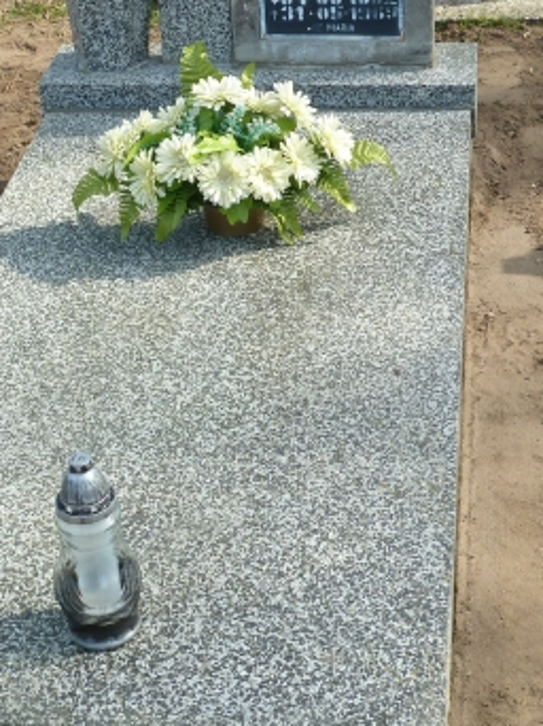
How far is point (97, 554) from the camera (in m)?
2.100
